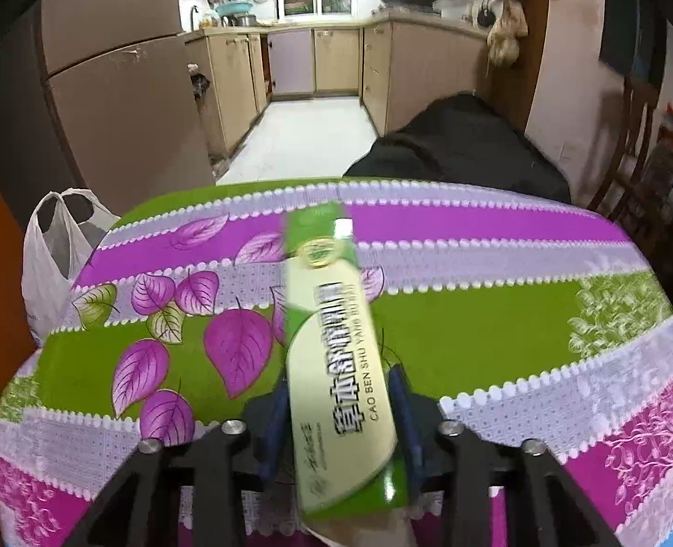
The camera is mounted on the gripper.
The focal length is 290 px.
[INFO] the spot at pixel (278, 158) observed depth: 151.9 cm
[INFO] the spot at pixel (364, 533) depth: 6.6 cm
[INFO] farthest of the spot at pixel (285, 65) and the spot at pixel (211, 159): the spot at pixel (285, 65)
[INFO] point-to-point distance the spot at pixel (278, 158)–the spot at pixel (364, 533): 166.4 cm
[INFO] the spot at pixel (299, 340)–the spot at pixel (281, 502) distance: 7.3 cm
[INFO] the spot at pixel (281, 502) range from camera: 9.2 cm
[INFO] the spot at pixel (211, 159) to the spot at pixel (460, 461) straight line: 164.6 cm
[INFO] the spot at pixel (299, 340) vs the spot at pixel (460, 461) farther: the spot at pixel (299, 340)
